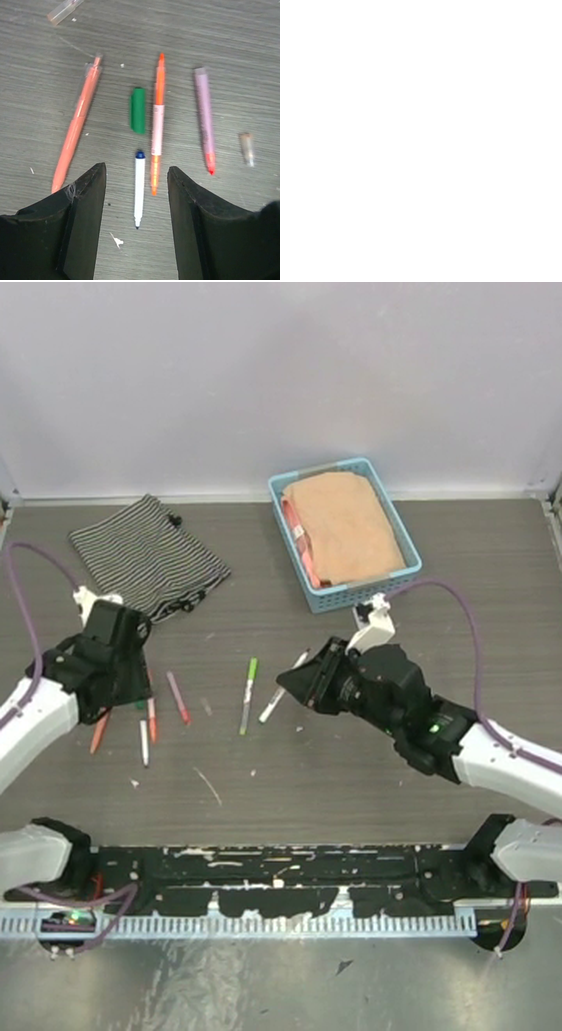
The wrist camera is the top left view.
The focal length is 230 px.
How far am I from the pink pen near (205,119), measured at the fingertips? approx. 9.7 centimeters
teleop check: sideways distance from claw to the small pale cap near (248,149)? 11.1 centimeters right
pointing line of jaws within 3.3 centimeters of the salmon pen near (74,137) no
Determine whether the gripper is lined up with the orange pen near (156,122) to a tolerance of 5 centimeters. yes
